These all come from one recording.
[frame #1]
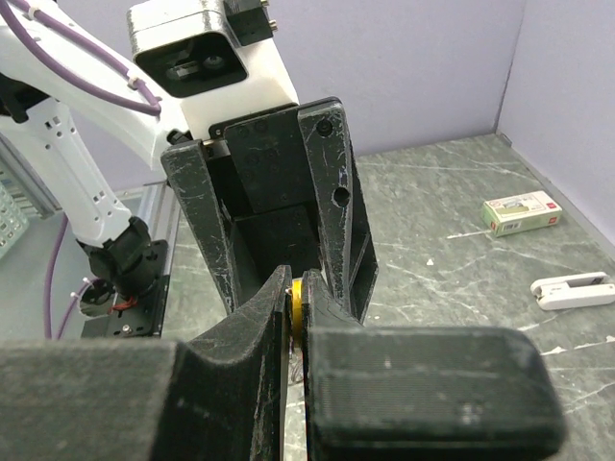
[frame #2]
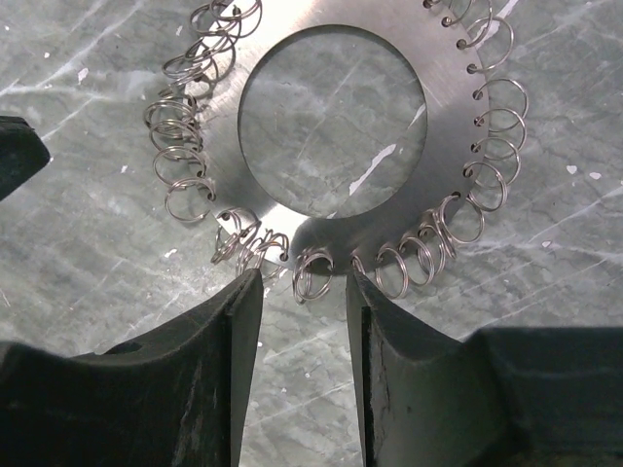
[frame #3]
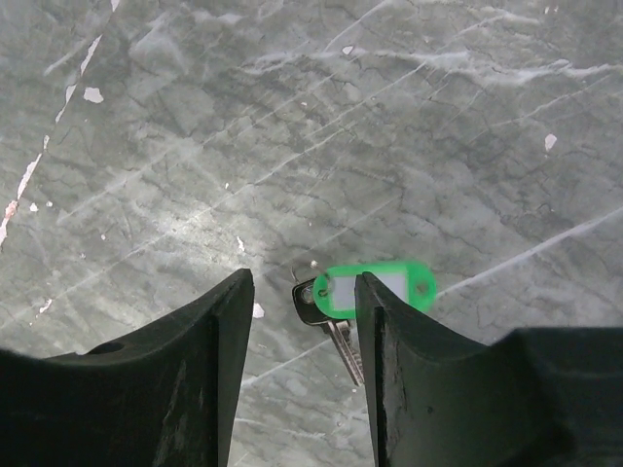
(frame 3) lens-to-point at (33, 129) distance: 6 inches
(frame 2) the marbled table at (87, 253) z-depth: 8 inches
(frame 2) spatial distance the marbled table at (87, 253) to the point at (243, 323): 5 inches
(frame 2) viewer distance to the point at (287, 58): 7 inches
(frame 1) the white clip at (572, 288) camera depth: 20 inches
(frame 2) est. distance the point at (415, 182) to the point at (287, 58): 3 inches
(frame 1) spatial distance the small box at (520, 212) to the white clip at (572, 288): 6 inches
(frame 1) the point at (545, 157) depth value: 29 inches
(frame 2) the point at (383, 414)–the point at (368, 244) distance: 5 inches
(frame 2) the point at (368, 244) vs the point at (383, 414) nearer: the point at (383, 414)
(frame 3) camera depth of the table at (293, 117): 6 inches
